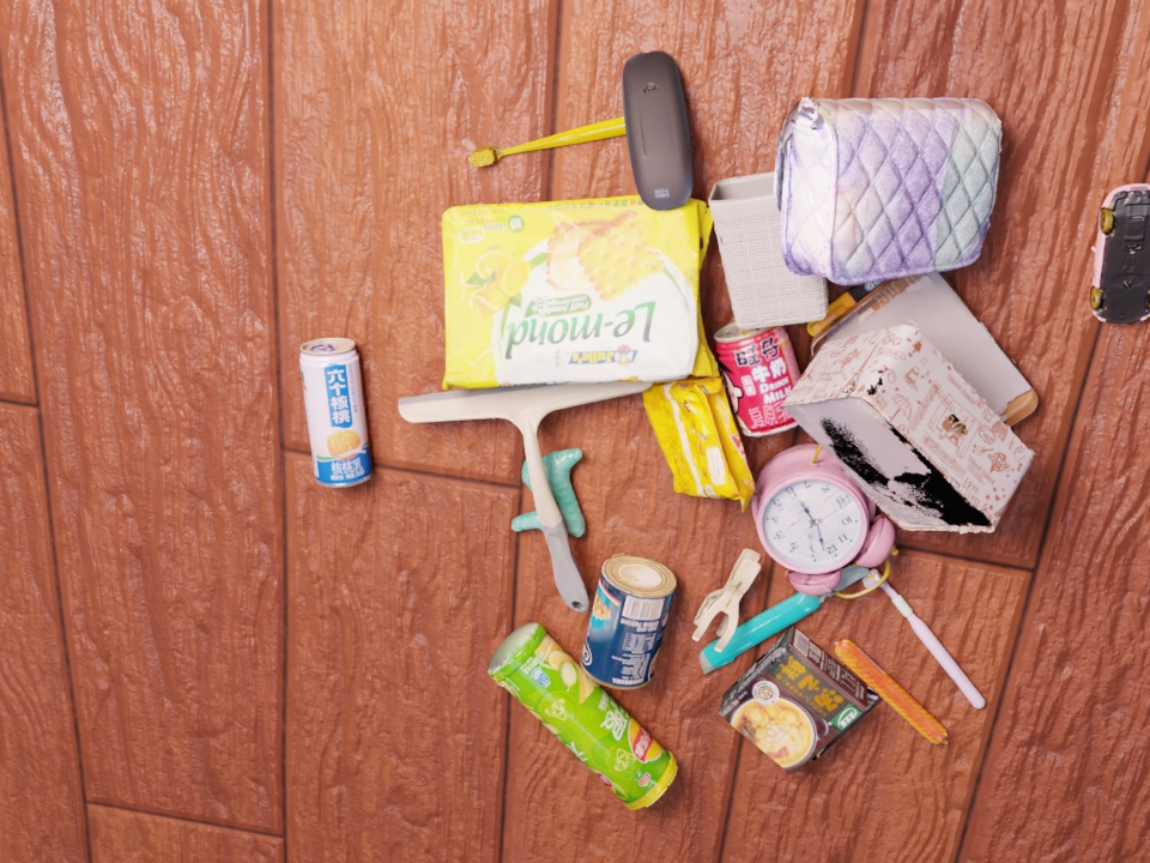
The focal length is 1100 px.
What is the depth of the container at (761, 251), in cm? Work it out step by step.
Edge pixels: (752, 174), (787, 325)
True size: about 13.0 cm
Apparent size = sqrt((787 - 752)^2 + (325 - 174)^2) = 155 px
Depth = focal length * true size / apparent size = 1100 * 13.0 / 155 = 92.3 cm
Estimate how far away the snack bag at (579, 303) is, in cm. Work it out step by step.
Edge pixels: (443, 291), (699, 291)
True size: about 22.0 cm
Apparent size = 699 - 443 = 256 px
Depth = focal length * true size / apparent size = 1100 * 22.0 / 256 = 94.5 cm
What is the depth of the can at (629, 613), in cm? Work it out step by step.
Edge pixels: (644, 557), (613, 688)
True size: about 13.2 cm
Apparent size = sqrt((644 - 613)^2 + (688 - 557)^2) = 135 px
Depth = focal length * true size / apparent size = 1100 * 13.2 / 135 = 107.6 cm
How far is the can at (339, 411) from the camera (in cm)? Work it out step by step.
Edge pixels: (326, 337), (344, 487)
True size: about 14.3 cm
Apparent size = sqrt((344 - 326)^2 + (487 - 337)^2) = 151 px
Depth = focal length * true size / apparent size = 1100 * 14.3 / 151 = 104.2 cm
